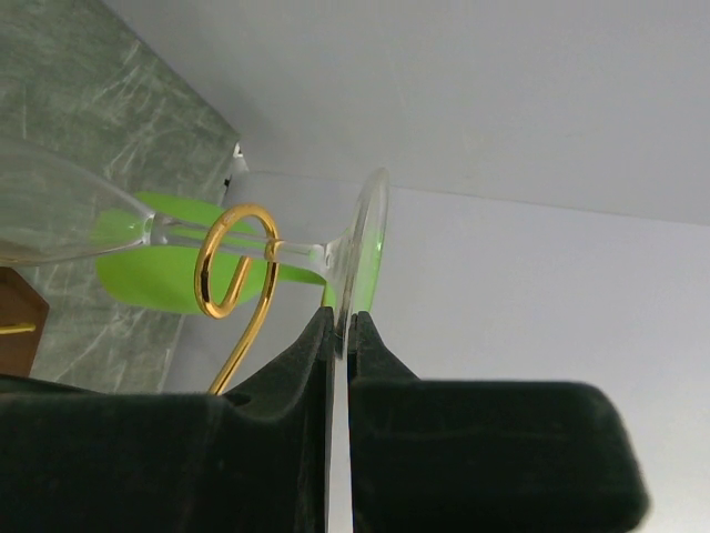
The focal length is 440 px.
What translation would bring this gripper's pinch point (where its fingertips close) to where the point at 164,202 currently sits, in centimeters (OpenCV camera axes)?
(-12.7, -5.7, 13.5)

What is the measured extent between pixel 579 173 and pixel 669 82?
12.4 centimetres

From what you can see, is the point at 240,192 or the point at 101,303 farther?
the point at 240,192

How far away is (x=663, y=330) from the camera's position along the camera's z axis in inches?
15.76

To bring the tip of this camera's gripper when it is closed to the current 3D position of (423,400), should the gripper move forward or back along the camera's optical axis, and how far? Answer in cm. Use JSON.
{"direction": "back", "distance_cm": 11.6}

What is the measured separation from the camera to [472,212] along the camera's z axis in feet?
1.579

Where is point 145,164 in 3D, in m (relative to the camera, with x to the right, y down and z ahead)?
(-0.209, -0.095, 0.417)

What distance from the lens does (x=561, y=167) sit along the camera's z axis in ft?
1.290

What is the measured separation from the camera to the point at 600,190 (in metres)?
0.408

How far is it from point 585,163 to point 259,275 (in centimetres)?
29.5

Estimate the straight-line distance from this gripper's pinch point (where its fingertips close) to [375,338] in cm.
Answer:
3.7

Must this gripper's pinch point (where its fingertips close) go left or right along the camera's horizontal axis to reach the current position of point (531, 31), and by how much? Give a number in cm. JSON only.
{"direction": "right", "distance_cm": 10.9}

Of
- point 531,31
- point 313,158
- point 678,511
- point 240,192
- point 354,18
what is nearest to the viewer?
point 531,31

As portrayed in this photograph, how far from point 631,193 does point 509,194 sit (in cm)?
11.2

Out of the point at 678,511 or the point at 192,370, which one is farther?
the point at 192,370

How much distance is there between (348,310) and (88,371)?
1.204 ft

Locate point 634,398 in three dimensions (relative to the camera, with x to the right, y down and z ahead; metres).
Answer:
(0.247, 0.123, 0.394)

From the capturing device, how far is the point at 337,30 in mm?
318

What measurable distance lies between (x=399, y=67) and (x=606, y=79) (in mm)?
145

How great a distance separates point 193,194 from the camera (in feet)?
1.586

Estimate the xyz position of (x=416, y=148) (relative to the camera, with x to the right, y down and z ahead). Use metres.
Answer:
(0.053, -0.114, 0.434)

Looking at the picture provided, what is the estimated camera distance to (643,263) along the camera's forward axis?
418 millimetres

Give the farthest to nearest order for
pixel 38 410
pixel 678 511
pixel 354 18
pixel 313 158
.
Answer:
pixel 313 158 > pixel 678 511 > pixel 354 18 > pixel 38 410

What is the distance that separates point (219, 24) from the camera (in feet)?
1.130

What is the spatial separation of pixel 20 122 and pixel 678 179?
20.23 inches

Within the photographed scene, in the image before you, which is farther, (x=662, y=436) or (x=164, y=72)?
(x=164, y=72)

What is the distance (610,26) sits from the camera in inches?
9.85
